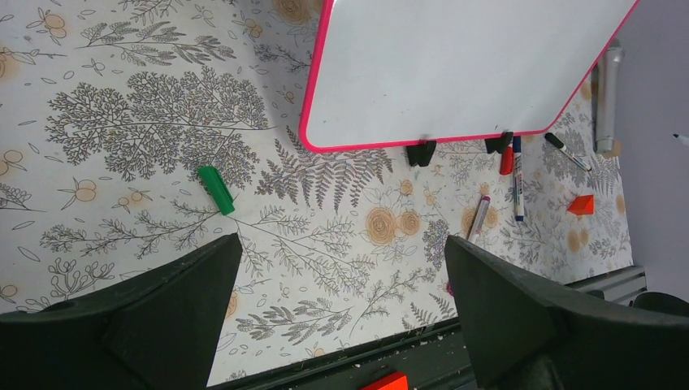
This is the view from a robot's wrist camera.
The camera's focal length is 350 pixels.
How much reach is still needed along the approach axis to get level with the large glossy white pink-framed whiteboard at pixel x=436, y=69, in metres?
0.217 metres in the pointing direction.
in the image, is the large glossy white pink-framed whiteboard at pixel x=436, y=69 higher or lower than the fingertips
In the image, the large glossy white pink-framed whiteboard at pixel x=436, y=69 appears higher than the fingertips.
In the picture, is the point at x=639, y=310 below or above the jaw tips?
In the picture, the point at x=639, y=310 is below the jaw tips.
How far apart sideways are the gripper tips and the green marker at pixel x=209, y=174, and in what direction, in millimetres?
105 millimetres left to line up with the green marker at pixel x=209, y=174.
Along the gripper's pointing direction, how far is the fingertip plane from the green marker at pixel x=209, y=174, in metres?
The green marker at pixel x=209, y=174: 0.108 metres.
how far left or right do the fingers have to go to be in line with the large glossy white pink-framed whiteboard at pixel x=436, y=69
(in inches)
It comes to 3.4 inches right.
